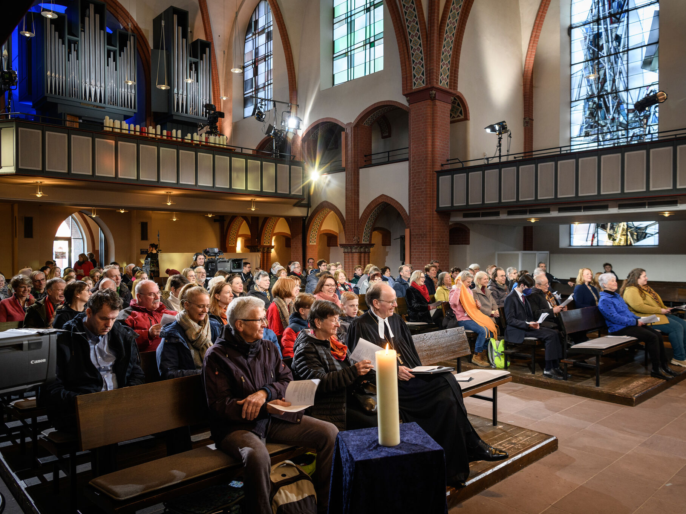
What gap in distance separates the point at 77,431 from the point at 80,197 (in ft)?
39.9

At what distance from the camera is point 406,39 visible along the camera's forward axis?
1318 cm

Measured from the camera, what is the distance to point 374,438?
1.68m

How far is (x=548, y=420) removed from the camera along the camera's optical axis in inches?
178

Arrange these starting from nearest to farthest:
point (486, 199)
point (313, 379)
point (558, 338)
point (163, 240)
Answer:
point (313, 379), point (558, 338), point (486, 199), point (163, 240)

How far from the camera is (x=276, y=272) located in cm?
957

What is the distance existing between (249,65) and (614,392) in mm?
18367

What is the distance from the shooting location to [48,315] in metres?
4.91

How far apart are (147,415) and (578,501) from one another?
101 inches

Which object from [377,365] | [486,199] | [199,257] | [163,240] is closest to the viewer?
[377,365]

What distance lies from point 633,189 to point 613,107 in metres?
4.65

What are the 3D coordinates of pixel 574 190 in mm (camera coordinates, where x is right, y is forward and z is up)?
(5163, 11017, 1475)

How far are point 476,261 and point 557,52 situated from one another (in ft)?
22.0

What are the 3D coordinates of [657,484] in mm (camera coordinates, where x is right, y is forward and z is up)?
(2077, 3256, -1505)

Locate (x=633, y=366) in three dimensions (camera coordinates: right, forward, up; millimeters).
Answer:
(3714, 6308, -1398)

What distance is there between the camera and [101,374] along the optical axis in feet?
10.1

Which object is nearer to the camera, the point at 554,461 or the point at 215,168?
the point at 554,461

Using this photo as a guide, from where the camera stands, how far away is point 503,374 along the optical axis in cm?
421

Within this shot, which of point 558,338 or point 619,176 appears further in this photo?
point 619,176

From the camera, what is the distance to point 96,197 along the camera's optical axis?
44.6 ft

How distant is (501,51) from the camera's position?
1466 centimetres

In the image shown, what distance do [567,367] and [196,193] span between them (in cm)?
1185
